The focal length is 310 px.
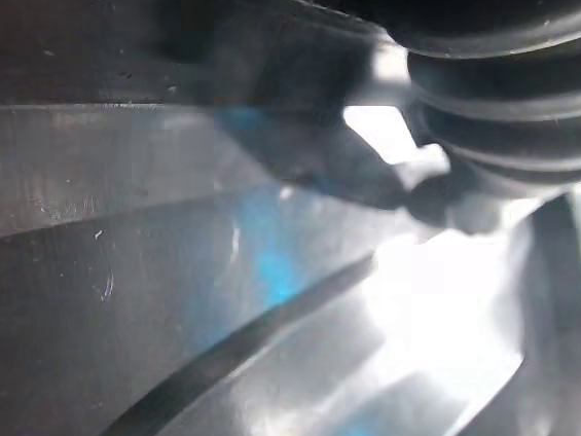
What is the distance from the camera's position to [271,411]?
101mm

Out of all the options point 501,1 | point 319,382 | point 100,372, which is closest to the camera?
point 501,1

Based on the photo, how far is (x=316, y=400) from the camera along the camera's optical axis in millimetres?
131

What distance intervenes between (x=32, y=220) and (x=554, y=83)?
0.503 ft

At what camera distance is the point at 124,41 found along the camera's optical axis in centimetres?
11.6

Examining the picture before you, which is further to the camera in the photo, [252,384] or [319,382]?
[319,382]

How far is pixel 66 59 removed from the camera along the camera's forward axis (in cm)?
9.4

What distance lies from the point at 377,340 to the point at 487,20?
0.134m

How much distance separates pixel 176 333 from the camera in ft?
0.308

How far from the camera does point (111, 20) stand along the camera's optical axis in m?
0.106

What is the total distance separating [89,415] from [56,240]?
62mm

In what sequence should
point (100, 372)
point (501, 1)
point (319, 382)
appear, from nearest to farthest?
point (501, 1), point (100, 372), point (319, 382)

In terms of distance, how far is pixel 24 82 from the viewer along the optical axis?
75mm

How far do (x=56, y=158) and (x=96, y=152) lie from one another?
0.017 metres

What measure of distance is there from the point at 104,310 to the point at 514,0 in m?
0.149

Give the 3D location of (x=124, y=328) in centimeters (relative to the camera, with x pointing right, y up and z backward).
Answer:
(-5.9, -3.9, -11.1)

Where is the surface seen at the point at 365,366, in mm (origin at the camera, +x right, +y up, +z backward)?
(36, -71, -148)

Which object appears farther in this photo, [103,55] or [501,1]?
[103,55]

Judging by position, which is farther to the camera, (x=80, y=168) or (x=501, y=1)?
(x=80, y=168)

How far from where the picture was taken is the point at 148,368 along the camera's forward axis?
0.094 m

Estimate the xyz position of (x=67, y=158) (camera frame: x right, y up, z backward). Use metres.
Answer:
(-0.082, 0.022, -0.115)

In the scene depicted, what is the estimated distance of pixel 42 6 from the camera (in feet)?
0.208

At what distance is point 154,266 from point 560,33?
126mm
